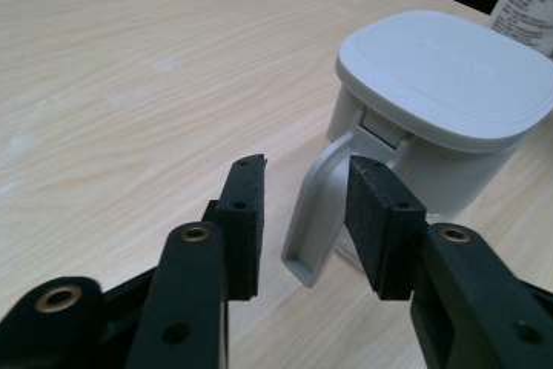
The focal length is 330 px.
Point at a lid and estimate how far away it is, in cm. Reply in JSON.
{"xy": [453, 80], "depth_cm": 11.7}
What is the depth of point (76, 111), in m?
0.26
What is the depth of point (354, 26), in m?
0.40
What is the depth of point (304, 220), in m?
0.14
